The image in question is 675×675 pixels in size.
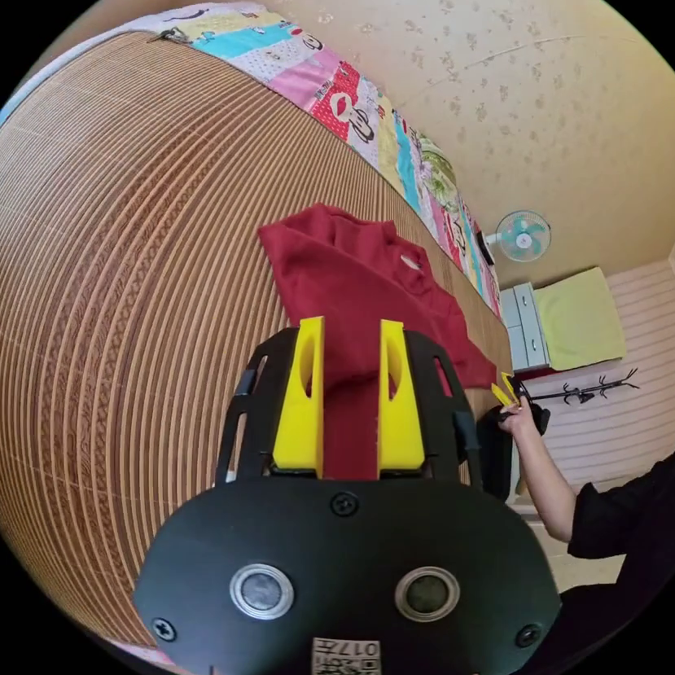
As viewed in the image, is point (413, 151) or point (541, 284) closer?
point (413, 151)

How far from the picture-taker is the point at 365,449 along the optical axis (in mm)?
229

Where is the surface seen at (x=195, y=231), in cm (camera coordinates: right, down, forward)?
(-12.5, -8.9, 16.5)

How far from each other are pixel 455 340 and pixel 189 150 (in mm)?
548

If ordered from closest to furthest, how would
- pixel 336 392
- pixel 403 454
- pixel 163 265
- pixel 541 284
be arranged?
pixel 403 454 < pixel 163 265 < pixel 336 392 < pixel 541 284

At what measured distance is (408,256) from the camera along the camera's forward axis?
391mm

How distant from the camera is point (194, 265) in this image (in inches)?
6.43

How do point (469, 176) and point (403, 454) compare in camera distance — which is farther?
point (469, 176)

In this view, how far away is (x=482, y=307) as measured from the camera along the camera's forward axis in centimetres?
82.2

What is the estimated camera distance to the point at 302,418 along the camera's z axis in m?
0.08

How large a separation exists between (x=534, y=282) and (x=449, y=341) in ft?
7.11

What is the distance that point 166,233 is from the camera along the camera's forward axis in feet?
0.48

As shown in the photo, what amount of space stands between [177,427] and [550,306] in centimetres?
255.1

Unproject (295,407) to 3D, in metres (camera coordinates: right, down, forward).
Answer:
(-0.015, 0.025, 0.079)

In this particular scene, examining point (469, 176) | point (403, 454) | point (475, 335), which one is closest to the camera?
point (403, 454)

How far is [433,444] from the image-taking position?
0.07 meters

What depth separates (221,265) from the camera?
0.18 meters

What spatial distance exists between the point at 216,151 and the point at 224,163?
1.9 cm

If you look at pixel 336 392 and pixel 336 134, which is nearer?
pixel 336 392

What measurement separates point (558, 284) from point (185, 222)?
2.63 m

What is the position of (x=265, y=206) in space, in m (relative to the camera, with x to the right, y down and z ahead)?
(-0.080, -0.139, 0.215)

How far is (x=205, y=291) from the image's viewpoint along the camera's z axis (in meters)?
0.17

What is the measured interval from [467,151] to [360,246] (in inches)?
45.61
